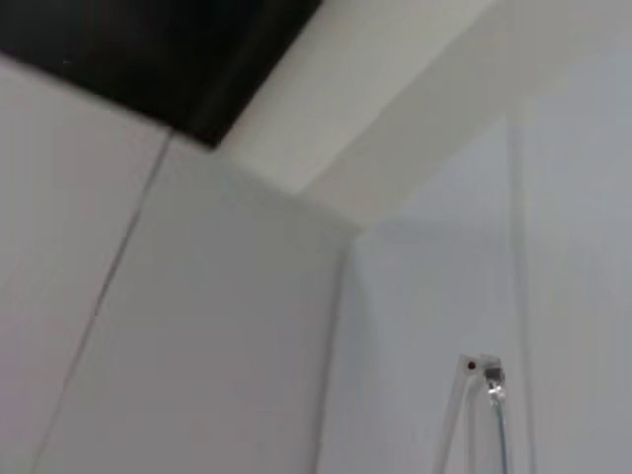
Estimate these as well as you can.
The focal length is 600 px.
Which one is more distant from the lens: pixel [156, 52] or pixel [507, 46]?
Pixel [156, 52]

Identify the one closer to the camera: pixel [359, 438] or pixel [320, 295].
Pixel [359, 438]

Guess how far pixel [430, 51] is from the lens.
About 81.2 cm

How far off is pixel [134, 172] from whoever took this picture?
About 68.8 cm

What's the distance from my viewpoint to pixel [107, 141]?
About 68.0 cm

